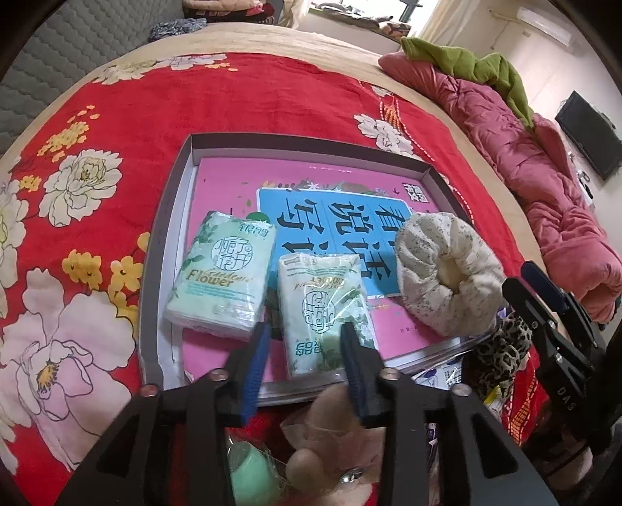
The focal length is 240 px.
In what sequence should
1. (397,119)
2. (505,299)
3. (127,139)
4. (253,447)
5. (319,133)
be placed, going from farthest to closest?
(397,119) → (319,133) → (127,139) → (505,299) → (253,447)

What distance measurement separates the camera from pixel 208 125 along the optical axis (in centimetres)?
23.7

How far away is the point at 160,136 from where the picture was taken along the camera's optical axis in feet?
0.676

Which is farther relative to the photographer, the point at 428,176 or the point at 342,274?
the point at 428,176

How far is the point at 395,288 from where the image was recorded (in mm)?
192

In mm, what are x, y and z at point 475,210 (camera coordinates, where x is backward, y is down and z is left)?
(-314, -92, -275)

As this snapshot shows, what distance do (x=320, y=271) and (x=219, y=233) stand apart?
0.068 metres

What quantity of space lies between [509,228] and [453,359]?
1.405 feet

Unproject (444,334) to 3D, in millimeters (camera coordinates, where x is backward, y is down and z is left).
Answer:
(-164, 54, -110)

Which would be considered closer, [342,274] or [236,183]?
[342,274]

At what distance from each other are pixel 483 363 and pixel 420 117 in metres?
0.539

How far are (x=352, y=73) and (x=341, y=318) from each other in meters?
0.739

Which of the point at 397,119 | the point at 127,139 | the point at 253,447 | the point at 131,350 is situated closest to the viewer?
the point at 253,447

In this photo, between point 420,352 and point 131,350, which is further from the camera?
point 420,352

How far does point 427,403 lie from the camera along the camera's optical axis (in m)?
0.062

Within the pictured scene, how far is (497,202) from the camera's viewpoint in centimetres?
40.8

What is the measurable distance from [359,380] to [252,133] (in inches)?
9.18

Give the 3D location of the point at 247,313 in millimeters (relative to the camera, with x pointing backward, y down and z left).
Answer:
(-124, 25, 32)

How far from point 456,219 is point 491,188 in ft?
1.504

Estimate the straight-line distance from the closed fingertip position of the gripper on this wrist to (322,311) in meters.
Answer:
0.015

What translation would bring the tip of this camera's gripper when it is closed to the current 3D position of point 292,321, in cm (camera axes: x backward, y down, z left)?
(-0.1, -0.4, 0.8)

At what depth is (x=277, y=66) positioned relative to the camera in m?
0.354

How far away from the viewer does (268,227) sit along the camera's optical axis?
6.27 inches

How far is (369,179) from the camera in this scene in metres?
0.265

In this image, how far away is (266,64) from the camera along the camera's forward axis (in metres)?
0.349

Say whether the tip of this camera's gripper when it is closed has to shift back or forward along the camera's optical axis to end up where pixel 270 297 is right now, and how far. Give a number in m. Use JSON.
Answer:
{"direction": "forward", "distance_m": 0.029}

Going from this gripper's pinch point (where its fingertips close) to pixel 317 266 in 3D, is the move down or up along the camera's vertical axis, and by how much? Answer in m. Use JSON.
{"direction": "up", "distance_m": 0.035}
